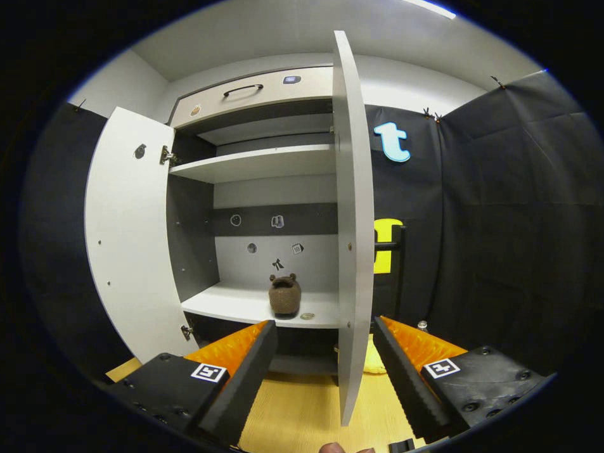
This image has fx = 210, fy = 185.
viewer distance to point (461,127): 74 cm
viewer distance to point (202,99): 43 cm
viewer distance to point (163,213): 46 cm
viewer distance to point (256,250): 75 cm
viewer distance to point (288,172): 64 cm
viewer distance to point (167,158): 44 cm
